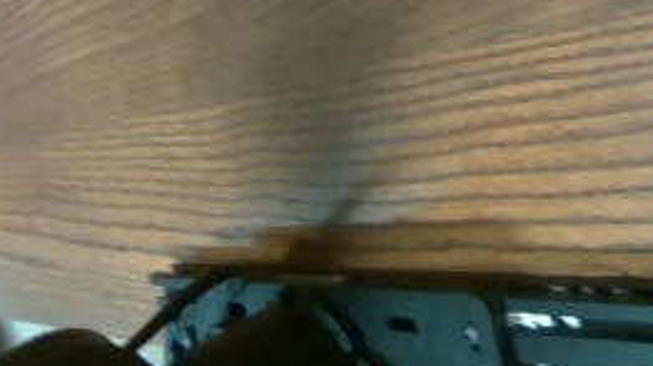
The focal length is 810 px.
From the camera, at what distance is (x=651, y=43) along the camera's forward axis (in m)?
0.229

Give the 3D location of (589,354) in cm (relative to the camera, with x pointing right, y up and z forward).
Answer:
(8.9, -5.8, 26.1)

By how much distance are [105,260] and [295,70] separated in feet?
0.859

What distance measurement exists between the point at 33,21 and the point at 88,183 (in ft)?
0.331

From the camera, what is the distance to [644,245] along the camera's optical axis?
0.826 feet

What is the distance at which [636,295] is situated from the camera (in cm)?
24.7

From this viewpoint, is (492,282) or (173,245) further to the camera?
(173,245)

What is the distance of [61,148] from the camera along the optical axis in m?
0.546

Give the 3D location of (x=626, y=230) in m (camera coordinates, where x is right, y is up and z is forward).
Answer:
(0.099, -0.015, 0.255)

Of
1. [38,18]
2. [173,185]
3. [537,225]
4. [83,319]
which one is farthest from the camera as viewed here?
[83,319]

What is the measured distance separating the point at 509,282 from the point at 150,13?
231mm

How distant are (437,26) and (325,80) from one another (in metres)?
0.067

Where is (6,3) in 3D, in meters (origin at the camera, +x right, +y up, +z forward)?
(-0.192, 0.108, 0.531)

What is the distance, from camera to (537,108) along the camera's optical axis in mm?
266

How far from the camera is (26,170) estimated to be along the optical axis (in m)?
0.600

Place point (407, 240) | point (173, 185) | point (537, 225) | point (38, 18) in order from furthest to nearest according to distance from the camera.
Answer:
point (38, 18) > point (173, 185) > point (407, 240) > point (537, 225)

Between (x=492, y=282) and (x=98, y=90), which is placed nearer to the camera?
(x=492, y=282)

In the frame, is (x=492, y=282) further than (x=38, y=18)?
No

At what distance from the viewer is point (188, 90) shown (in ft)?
1.363

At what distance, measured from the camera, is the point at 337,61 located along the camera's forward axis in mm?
330

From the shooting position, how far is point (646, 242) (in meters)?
0.251

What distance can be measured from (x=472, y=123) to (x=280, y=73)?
103 mm

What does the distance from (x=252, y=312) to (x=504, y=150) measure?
0.503ft
